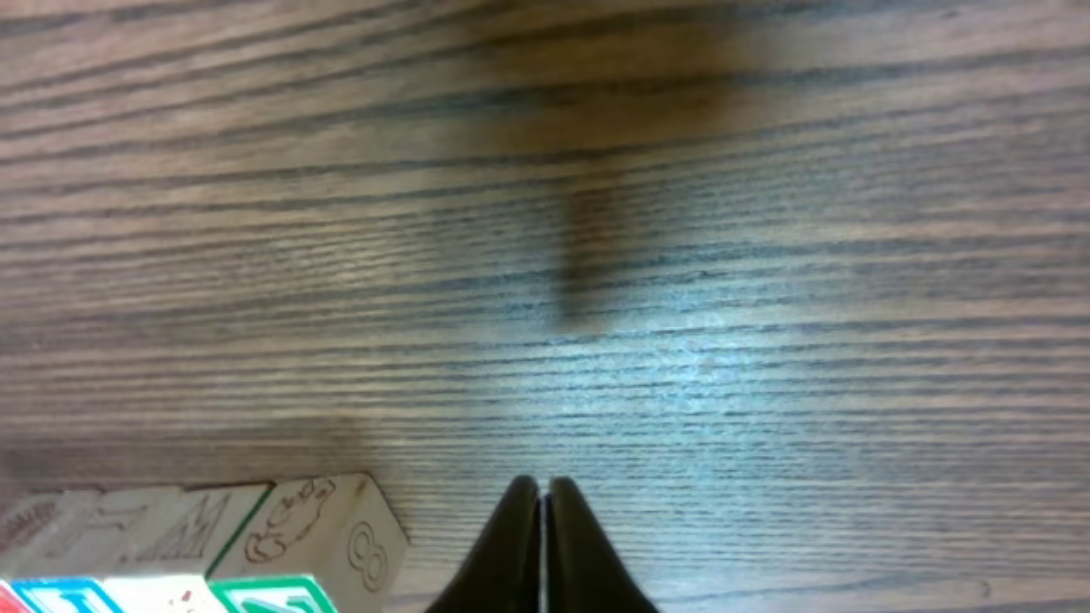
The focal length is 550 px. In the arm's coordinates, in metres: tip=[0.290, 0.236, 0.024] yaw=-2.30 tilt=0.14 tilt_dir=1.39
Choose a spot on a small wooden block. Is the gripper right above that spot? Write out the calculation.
Small wooden block: pixel (312, 561)
Spot straight below the gripper: (558, 393)
Offset right in the image ≈ -0.052 m
Offset up in the image ≈ -0.035 m
Image right, in the arm's axes = (cos(yaw), sin(yaw)) = (cos(-2.30), sin(-2.30)) = (-0.666, -0.746)
Image up, in the arm's axes = (-sin(yaw), cos(yaw)) = (0.746, -0.666)
Move = offset right × image right + offset up × image up = -0.052 × (-0.666, -0.746) + (-0.035) × (0.746, -0.666) = (0.009, 0.062) m
Target = tip + move = (0.290, 0.236) + (0.009, 0.062) = (0.299, 0.298) m
Distance to move = √(0.009² + 0.062²) = 0.063 m
Lined up (within 0.02 m)? 0.063 ≥ 0.02, so no
